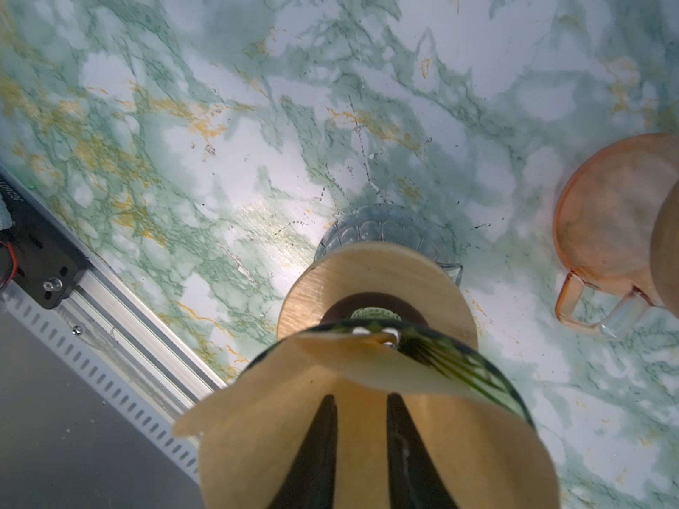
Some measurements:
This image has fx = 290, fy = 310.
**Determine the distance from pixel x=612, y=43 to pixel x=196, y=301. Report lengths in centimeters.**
Approximately 38.0 centimeters.

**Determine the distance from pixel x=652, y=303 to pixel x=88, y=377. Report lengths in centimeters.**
Approximately 49.6 centimeters.

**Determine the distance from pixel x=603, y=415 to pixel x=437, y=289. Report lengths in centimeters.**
Approximately 24.7 centimeters.

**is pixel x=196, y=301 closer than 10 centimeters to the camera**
No.

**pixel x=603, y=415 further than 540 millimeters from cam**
No.

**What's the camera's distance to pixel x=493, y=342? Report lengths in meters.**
Approximately 0.238 meters.

